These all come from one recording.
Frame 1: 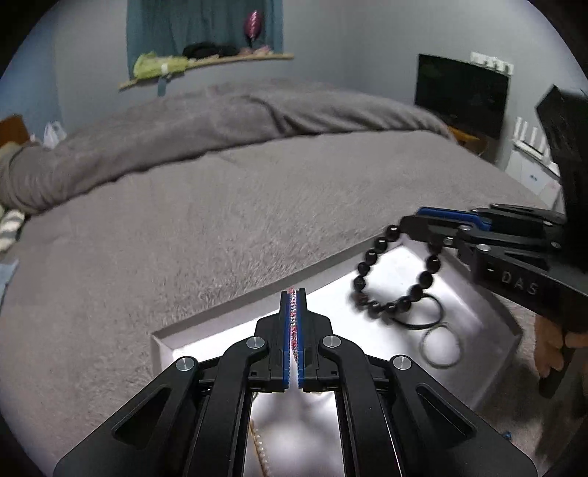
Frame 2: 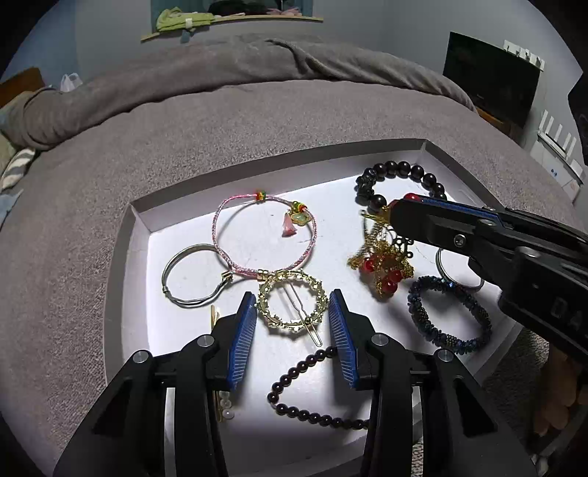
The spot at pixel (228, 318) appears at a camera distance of 95 mm.
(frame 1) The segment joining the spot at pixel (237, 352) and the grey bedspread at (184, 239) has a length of 258 mm.
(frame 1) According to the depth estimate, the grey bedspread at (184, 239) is 286 mm from the camera.
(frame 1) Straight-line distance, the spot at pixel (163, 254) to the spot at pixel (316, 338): 260 mm.
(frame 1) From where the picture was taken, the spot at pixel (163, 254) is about 264 mm away.
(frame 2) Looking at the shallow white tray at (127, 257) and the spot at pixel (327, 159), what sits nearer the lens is the shallow white tray at (127, 257).
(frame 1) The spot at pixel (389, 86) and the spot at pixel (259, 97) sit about 1647 mm from each other.
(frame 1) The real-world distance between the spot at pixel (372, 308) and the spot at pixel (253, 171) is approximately 342 mm.
